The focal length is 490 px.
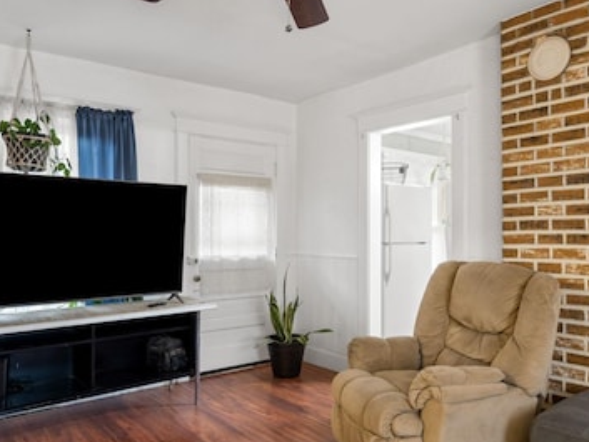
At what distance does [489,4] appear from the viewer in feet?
9.02

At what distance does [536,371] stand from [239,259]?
2.77 meters

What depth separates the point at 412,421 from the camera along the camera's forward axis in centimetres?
223

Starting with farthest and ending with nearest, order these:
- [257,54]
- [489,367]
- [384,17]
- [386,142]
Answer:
[386,142] > [257,54] > [384,17] > [489,367]

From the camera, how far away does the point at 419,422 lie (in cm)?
224

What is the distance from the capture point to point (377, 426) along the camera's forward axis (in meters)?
2.26

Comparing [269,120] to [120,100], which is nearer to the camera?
[120,100]

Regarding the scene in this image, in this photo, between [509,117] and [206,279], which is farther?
[206,279]

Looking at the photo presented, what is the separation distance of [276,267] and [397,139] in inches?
80.6

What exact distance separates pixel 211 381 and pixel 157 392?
46 centimetres

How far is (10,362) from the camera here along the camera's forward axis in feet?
10.5

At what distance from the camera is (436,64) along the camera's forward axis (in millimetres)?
3592

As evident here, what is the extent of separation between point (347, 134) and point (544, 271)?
2.16m

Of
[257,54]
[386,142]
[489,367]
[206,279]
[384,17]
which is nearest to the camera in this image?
[489,367]

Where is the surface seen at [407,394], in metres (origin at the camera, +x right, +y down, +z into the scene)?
(0.56, 0.85, 2.36)

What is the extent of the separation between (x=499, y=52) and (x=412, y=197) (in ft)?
5.35

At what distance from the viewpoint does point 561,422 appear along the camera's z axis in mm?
1992

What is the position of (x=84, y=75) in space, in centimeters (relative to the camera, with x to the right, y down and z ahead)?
(-158, -110, 378)

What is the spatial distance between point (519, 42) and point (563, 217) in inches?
43.0

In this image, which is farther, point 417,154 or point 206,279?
point 417,154

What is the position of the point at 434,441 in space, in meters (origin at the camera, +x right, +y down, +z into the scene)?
(0.64, 0.99, 2.17)

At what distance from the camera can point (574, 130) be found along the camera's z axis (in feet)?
8.66

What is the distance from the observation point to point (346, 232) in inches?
172
